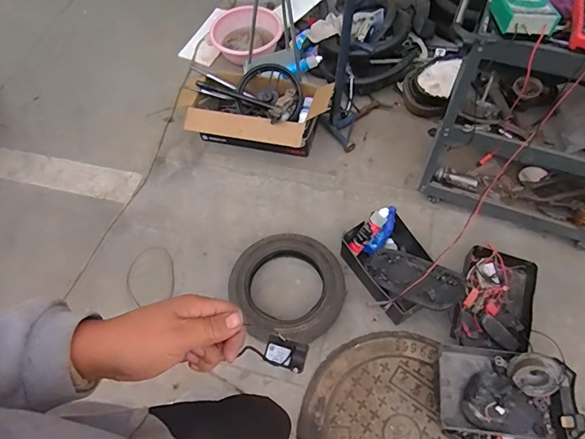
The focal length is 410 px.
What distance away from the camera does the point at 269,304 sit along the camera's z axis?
1.357 m

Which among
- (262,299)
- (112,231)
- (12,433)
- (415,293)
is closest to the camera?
(12,433)

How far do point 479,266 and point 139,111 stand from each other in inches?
57.95

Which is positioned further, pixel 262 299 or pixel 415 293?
pixel 262 299

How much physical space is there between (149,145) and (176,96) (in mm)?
244

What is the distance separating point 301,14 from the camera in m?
1.976

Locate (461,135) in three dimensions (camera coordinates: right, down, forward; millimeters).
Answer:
(483, -239, 1173)

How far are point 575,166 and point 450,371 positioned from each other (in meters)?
0.684

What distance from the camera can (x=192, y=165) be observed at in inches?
64.05

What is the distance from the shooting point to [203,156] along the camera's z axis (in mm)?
1644

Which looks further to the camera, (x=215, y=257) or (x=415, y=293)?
(x=215, y=257)

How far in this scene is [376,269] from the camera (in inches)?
52.62

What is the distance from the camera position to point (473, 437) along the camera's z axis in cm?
115.4

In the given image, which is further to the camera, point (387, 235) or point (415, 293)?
point (387, 235)

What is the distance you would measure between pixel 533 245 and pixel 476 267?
255 millimetres

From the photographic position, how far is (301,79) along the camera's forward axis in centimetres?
168.4

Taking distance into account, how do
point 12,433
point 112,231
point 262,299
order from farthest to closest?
point 112,231 → point 262,299 → point 12,433

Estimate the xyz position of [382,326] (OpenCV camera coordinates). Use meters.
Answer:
(0.289, 0.341, 1.311)

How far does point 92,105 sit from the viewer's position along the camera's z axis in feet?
5.866

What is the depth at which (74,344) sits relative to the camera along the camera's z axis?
0.311 meters

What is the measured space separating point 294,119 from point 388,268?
2.172 feet

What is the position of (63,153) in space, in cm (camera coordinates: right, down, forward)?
(-93.1, -27.1, 167.0)

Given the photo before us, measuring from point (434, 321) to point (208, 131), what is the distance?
103.5 cm
